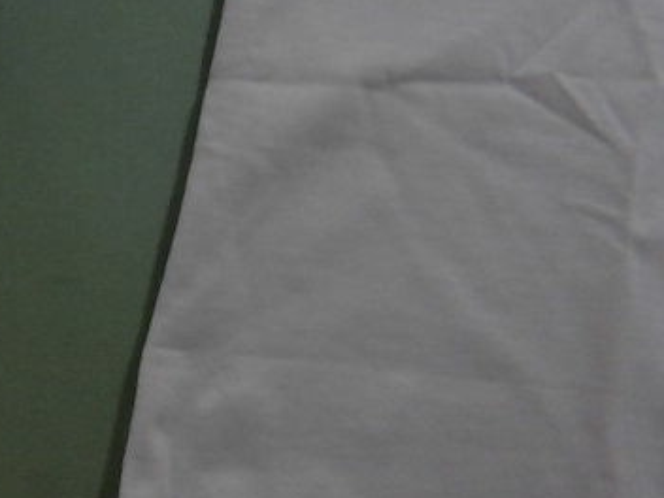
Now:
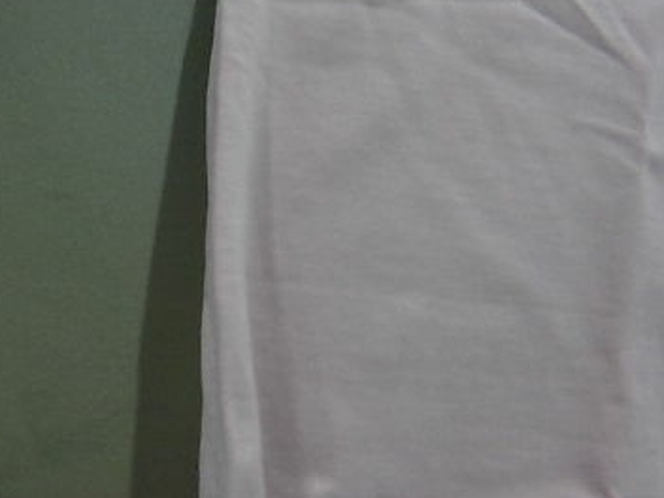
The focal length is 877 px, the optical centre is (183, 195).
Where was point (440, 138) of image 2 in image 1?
[433, 219]
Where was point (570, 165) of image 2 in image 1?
[559, 244]
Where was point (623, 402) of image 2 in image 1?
[613, 477]
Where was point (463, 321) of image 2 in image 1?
[456, 399]
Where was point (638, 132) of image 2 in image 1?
[624, 213]
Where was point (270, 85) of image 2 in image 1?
[268, 170]
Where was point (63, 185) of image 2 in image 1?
[67, 269]
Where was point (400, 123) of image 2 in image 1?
[394, 205]
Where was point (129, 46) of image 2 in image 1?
[131, 133]
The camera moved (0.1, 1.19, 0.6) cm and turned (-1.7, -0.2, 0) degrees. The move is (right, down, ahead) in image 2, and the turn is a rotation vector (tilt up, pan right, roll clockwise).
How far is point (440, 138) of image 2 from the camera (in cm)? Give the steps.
Same point in image 1: (433, 219)
Lens distortion: small
Corrected for the turn = (433, 219) rotated by (1.7, 0.2, 0) degrees = (436, 193)
Shift in y = 193 - 138 = 55 px
Pixels from centre = 193 - 195 = -2 px
Depth = (focal length × move down - pixels from centre × move ahead) / shift = (877 × 1.19 - (-2) × 0.6) / 55 = (1043.63 - (-1.2)) / 55 = 1044.83 / 55 = 19.0 cm
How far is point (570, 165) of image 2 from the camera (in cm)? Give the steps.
Same point in image 1: (559, 244)
Lens distortion: small
Corrected for the turn = (559, 244) rotated by (1.7, 0.2, 0) degrees = (562, 218)
Shift in y = 218 - 165 = 53 px
Pixels from centre = 218 - 195 = 23 px
Depth = (focal length × move down - pixels from centre × move ahead) / shift = (877 × 1.19 - 23 × 0.6) / 53 = (1043.63 - 13.8) / 53 = 1029.83 / 53 = 19.4 cm
